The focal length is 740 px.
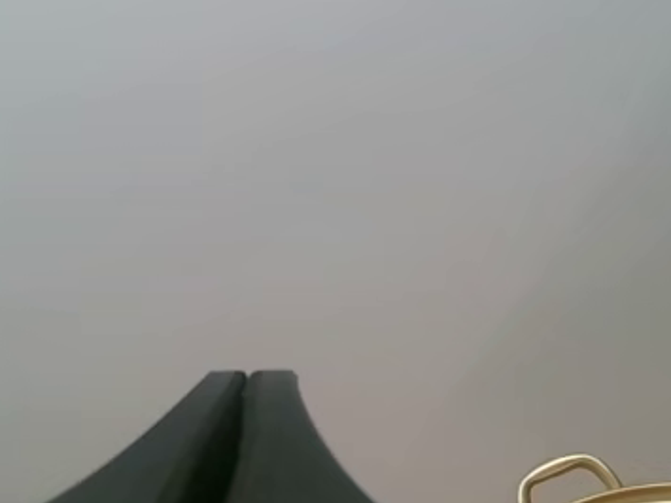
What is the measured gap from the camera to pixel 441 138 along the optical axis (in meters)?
0.46

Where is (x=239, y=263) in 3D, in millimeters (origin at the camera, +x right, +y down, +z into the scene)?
(-62, 8, 476)

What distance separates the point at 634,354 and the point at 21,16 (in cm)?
44.4

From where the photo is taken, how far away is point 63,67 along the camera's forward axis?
0.46 meters

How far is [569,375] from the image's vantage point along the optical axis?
48.1 cm

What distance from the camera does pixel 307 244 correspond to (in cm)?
47.2

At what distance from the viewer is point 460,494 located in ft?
1.64

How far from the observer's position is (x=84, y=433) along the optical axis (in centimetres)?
50.1

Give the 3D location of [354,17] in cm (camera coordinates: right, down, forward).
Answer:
(1.1, -14.3, 44.7)

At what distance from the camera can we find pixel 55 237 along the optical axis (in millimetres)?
477

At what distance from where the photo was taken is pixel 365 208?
46.7 cm

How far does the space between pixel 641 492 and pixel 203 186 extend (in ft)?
0.99

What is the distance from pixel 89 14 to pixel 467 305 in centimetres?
30.0

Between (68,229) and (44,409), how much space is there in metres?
0.13

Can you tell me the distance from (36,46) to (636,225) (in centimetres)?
39.3

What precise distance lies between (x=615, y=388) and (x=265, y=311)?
235 millimetres

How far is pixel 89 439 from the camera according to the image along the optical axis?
0.50 metres

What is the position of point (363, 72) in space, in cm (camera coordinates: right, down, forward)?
(1.7, -11.0, 45.2)
